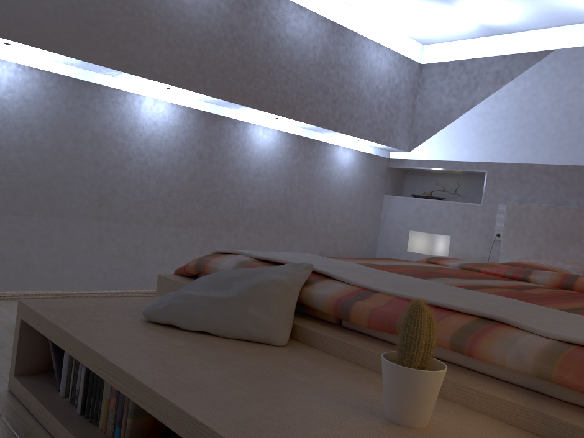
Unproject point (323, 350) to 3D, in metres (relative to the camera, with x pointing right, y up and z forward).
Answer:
(0.10, -0.41, 1.71)

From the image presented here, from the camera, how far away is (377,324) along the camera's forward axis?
1671 mm

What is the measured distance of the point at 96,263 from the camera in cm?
344

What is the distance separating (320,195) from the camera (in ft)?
15.6

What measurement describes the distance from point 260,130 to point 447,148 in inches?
69.3

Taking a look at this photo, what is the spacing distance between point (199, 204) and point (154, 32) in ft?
3.93

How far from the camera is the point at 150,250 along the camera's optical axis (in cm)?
368

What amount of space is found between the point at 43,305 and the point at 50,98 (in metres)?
1.73

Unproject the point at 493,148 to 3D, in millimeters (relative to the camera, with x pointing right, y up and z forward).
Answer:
(1676, 583, 4569)

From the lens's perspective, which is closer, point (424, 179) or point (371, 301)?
point (371, 301)

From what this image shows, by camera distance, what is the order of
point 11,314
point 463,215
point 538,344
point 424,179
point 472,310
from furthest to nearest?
point 424,179, point 463,215, point 11,314, point 472,310, point 538,344

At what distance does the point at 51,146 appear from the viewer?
3181 mm

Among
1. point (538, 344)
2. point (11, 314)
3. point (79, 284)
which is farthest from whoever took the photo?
point (79, 284)

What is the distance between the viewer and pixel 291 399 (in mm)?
1250

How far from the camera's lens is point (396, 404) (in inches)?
46.4

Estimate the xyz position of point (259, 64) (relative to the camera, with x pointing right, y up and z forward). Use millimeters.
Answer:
(-228, 1079, 3858)

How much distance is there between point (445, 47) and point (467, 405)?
4256 mm

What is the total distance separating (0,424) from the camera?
161 cm

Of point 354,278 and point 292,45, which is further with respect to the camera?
point 292,45

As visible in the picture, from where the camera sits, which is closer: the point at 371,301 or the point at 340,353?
the point at 340,353

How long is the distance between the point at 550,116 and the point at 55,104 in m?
3.53

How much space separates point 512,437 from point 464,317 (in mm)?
435

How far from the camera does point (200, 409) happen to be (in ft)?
3.69
